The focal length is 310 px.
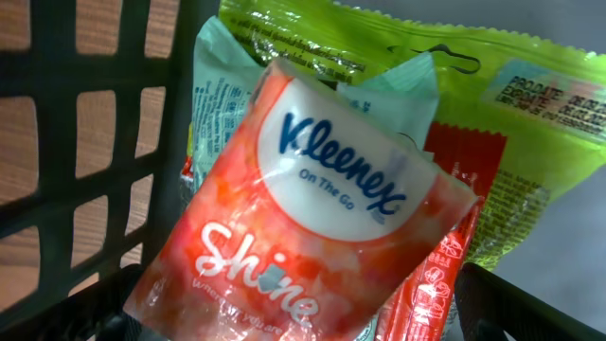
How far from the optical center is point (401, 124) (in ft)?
0.28

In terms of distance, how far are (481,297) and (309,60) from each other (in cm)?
8.7

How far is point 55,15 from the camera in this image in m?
0.07

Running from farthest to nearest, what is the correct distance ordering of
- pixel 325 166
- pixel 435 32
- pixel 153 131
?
pixel 153 131 > pixel 435 32 > pixel 325 166

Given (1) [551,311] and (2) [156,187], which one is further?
(2) [156,187]

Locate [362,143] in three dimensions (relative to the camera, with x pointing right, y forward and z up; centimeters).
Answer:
(1.2, 6.3, 0.6)

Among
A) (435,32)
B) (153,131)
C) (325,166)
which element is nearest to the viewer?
(325,166)

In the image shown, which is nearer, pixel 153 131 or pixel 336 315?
pixel 336 315

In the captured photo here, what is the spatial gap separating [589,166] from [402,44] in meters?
0.07

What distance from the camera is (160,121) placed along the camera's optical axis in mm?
122

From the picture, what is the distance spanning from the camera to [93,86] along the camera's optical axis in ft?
0.29

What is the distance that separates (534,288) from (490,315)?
8.0 centimetres

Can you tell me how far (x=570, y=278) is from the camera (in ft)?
0.43

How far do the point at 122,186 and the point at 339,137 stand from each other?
97 millimetres

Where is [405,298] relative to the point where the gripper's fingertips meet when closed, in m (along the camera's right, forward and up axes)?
(0.036, 0.009, -0.010)

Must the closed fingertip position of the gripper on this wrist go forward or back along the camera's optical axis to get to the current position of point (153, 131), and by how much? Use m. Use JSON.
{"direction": "forward", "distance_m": 0.026}

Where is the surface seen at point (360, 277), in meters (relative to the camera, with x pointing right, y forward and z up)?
(0.013, 0.069, -0.024)

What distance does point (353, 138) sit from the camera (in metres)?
0.06

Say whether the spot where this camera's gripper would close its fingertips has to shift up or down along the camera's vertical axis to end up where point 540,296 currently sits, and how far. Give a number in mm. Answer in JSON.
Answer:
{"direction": "down", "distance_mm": 23}

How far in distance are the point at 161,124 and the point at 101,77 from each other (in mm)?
34

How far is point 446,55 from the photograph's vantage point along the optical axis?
0.315ft

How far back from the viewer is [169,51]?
0.11m

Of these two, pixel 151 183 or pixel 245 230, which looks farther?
pixel 151 183

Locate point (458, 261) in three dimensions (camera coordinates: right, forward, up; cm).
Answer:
(4.9, 9.7, -2.9)

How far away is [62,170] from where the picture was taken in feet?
0.30

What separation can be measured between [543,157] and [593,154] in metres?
0.01

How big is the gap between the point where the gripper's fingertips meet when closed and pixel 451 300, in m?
0.05
